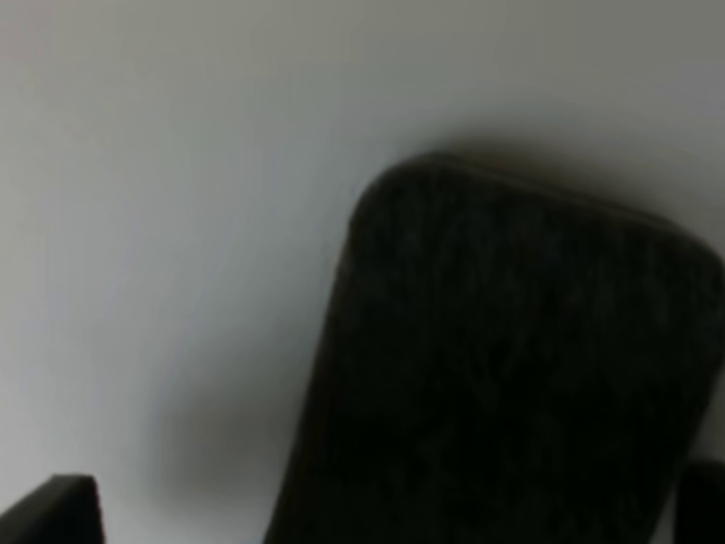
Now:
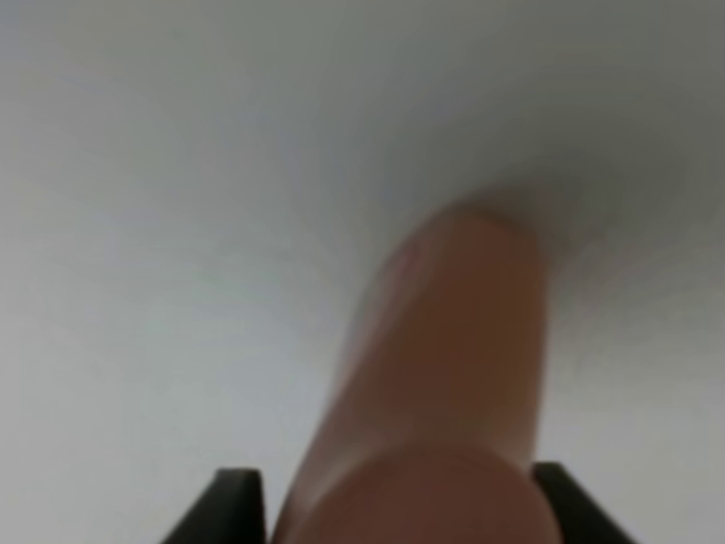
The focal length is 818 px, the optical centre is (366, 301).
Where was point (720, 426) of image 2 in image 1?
out of view
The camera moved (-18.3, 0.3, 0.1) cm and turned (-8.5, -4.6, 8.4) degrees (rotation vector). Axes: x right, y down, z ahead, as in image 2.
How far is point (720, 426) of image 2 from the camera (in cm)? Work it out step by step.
Same point in image 1: out of view, so can't triangulate
Depth: about 16.1 cm
